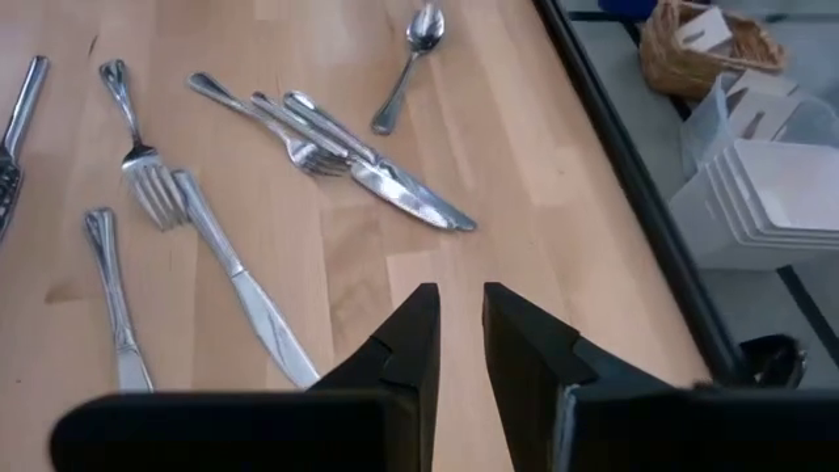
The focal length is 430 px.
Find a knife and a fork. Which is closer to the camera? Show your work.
Knife: at (374, 178), depth ≈ 37.2 cm
Fork: at (147, 175), depth ≈ 32.3 cm
Compare the depths: 32.3 < 37.2
Answer: fork
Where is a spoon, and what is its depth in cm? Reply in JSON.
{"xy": [426, 28], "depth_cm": 45.8}
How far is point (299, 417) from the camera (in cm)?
3.4
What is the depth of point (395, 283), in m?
0.334
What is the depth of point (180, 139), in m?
0.364
